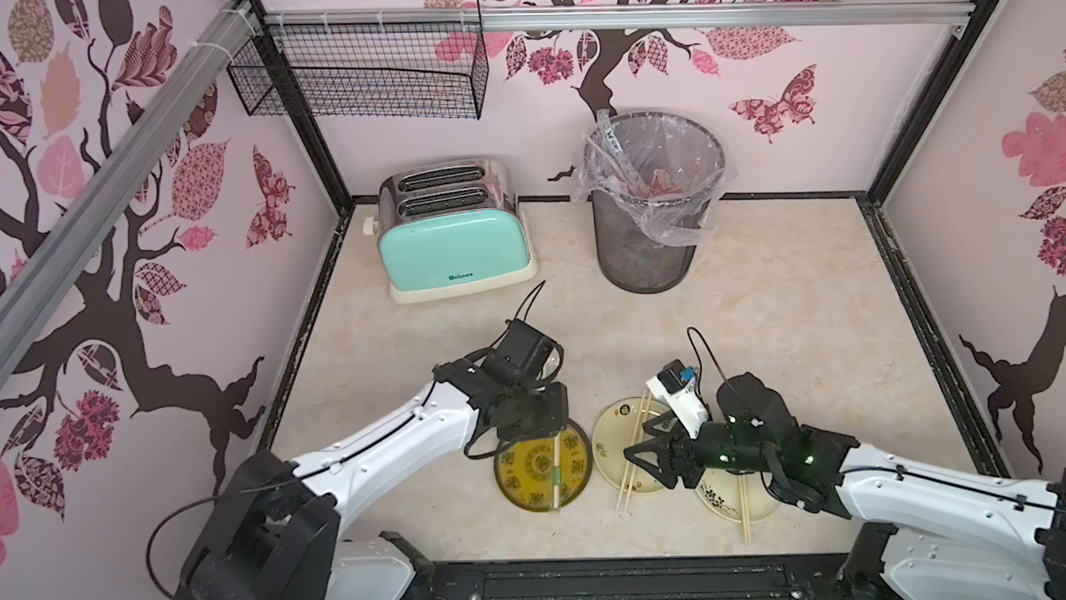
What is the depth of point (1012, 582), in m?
0.513
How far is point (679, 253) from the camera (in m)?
1.002
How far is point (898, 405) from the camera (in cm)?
93.8
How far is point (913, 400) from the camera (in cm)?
94.8
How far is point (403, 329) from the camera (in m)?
1.030
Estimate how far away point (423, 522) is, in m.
0.826
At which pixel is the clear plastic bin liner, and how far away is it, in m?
(669, 169), 1.059 m
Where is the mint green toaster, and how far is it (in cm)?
(450, 228), 94.2 cm
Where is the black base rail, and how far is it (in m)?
(444, 599), 0.740 m
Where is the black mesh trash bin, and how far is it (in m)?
(653, 178), 1.096 m
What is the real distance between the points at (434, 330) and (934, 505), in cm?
78.5
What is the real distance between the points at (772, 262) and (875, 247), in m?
0.225
